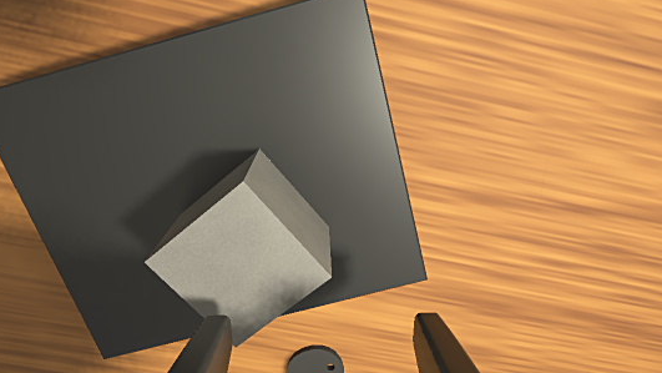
Q: Compared with the box @ (x=188, y=134), is point (x=530, y=303) closer to the camera?
A: no
Q: Report the depth value at the cube @ (x=246, y=248). Report lengths in cm.
A: It's 14.2 cm away.
Q: Please determine how far apart the box @ (x=188, y=134) and the cube @ (x=246, y=248) are. Report lengths in cm.
A: I get 5.4 cm.
